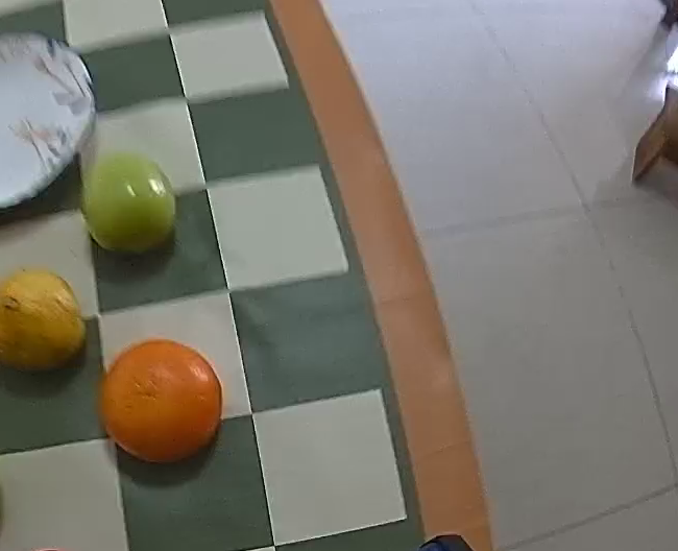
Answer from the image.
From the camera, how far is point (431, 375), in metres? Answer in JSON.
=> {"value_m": 0.372}
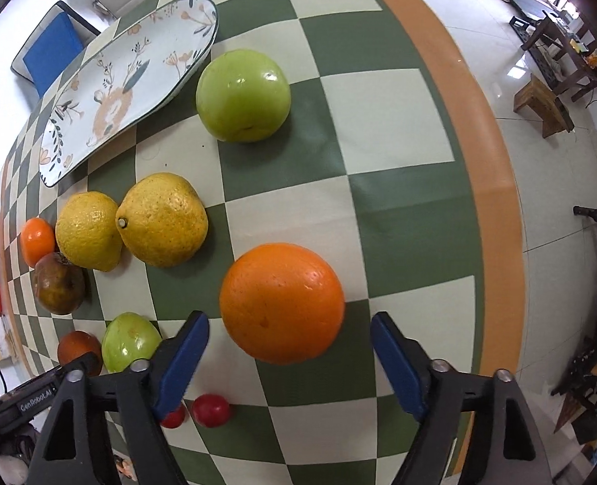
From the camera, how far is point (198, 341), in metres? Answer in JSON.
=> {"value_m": 0.092}
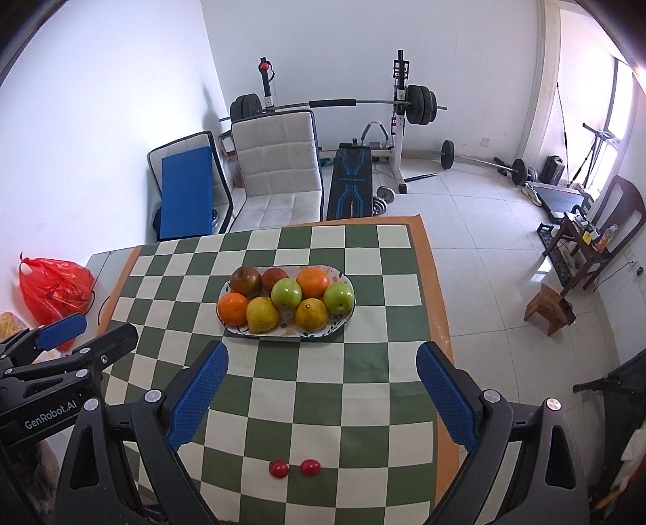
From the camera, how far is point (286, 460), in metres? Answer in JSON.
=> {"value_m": 0.316}
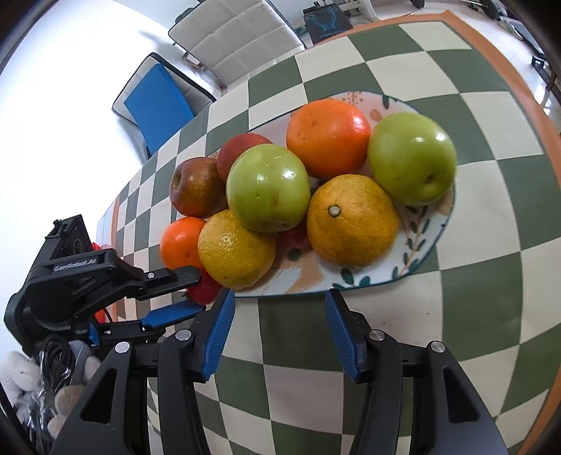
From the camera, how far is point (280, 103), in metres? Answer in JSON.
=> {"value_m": 0.216}
